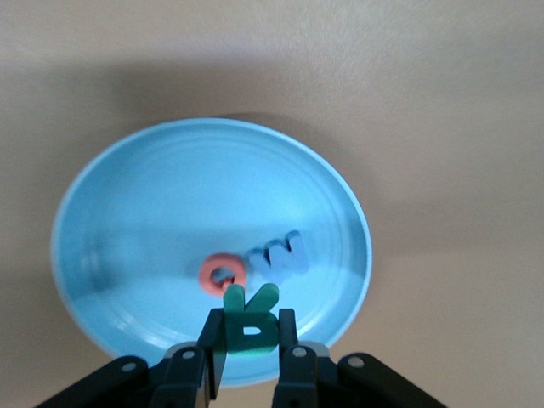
Q1. What depth does the camera see the blue plate located at column 170, row 195 at? In mm, please.
A1. 206

Q2. Estimate the distance between the camera and pixel column 323, row 133. In mm, please.
A2. 202

Q3. what is distance of pixel column 396, row 118 to the camera
In mm, please.
A3. 201

